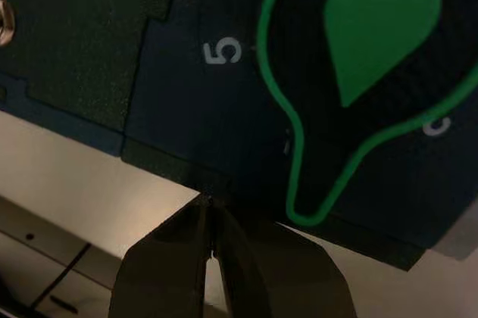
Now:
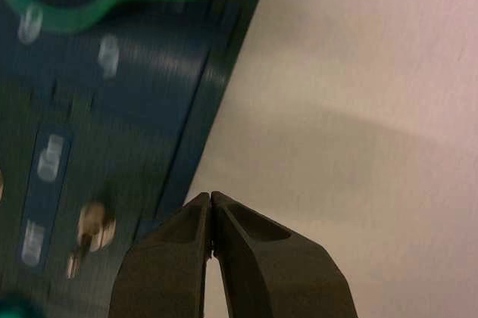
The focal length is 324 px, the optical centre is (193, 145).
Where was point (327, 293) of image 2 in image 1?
on the gripper
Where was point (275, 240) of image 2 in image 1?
on the gripper
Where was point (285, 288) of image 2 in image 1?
on the gripper
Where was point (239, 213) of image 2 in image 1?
on the gripper
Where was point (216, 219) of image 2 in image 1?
on the gripper
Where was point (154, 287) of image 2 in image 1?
on the gripper
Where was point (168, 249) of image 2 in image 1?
on the gripper
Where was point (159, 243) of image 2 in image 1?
on the gripper
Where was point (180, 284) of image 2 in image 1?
on the gripper
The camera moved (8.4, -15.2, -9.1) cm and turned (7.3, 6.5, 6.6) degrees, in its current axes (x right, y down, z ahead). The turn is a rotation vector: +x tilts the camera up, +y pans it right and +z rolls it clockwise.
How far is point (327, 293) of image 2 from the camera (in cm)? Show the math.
Match in image 1: it moves with the camera, so can't triangulate
Estimated depth: about 7.0 cm
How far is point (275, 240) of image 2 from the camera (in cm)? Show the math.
Match in image 1: it moves with the camera, so can't triangulate
Estimated depth: about 8.8 cm
